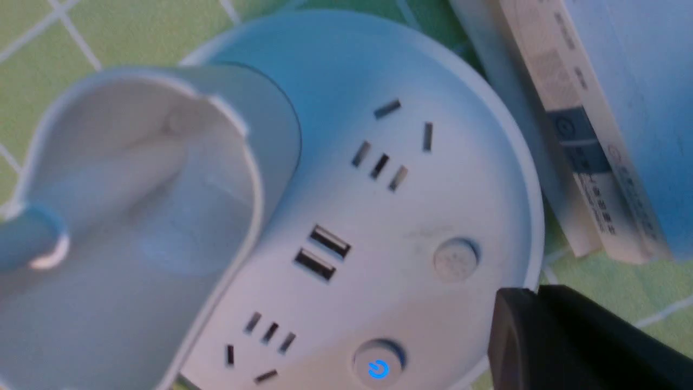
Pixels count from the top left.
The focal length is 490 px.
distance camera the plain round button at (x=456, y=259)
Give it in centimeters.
14.3 cm
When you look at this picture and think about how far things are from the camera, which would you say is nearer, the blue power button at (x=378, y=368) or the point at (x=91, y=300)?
the point at (x=91, y=300)
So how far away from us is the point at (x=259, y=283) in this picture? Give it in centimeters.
14.9 cm
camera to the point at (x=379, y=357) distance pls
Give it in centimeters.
15.3 cm
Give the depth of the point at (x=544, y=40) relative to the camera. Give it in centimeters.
12.6 cm
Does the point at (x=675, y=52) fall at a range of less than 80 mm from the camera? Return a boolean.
false
